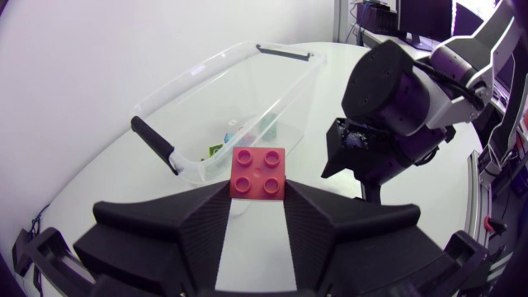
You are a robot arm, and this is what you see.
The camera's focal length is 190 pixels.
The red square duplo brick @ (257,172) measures 30 millimeters across.
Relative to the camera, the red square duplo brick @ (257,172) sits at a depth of 104 millimeters.
